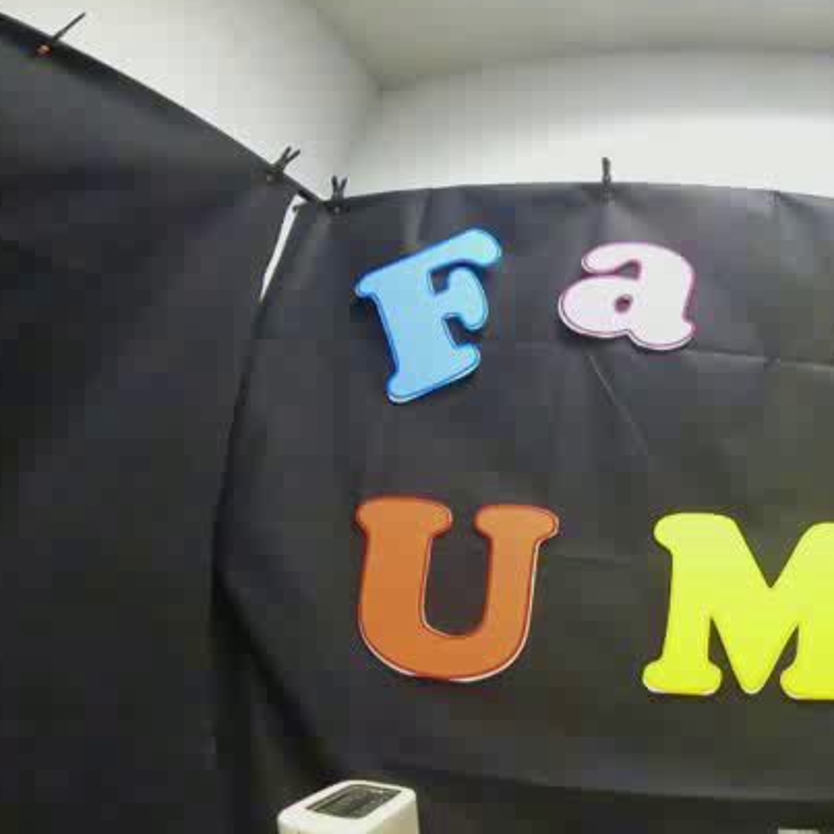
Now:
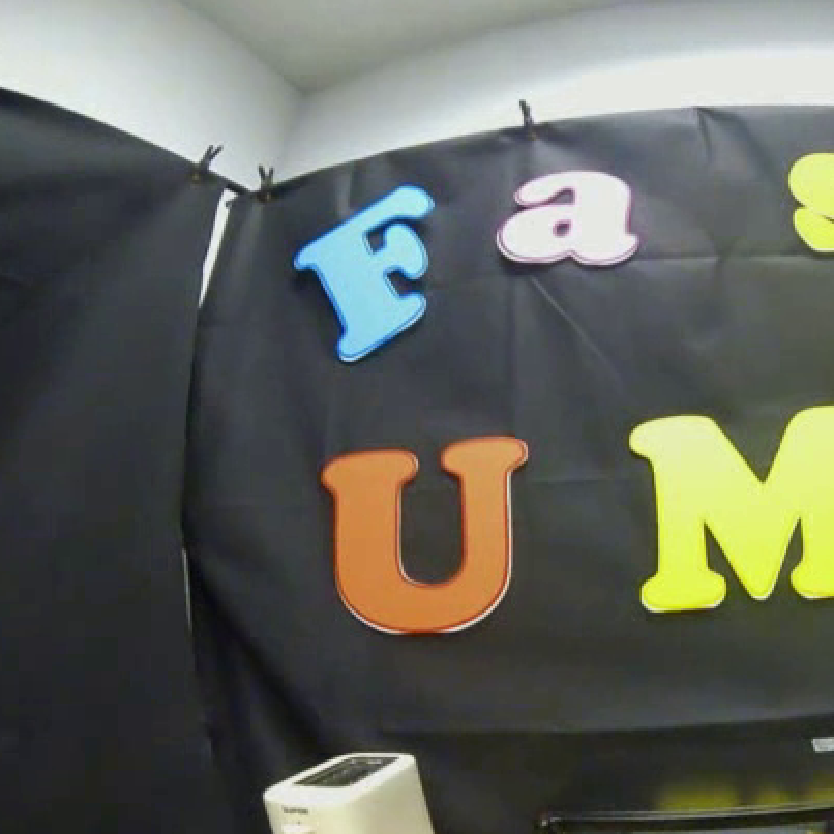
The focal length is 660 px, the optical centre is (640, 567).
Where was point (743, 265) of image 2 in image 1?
[788, 370]
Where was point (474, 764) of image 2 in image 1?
[469, 804]
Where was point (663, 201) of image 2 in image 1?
[723, 291]
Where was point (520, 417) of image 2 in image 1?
[555, 488]
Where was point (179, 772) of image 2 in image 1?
[181, 776]
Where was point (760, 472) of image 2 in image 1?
[769, 577]
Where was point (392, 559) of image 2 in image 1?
[415, 606]
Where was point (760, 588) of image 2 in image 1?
[751, 683]
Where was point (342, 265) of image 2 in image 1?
[402, 301]
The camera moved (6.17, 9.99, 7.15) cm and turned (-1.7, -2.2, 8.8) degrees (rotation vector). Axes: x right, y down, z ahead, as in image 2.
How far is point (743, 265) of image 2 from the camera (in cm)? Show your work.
Same point in image 1: (788, 370)
Lens distortion: too large to triangulate
Estimated depth ≈ 92.7 cm
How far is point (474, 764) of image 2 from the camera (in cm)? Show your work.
Same point in image 1: (469, 804)
Lens distortion: too large to triangulate
Estimated depth ≈ 84.6 cm
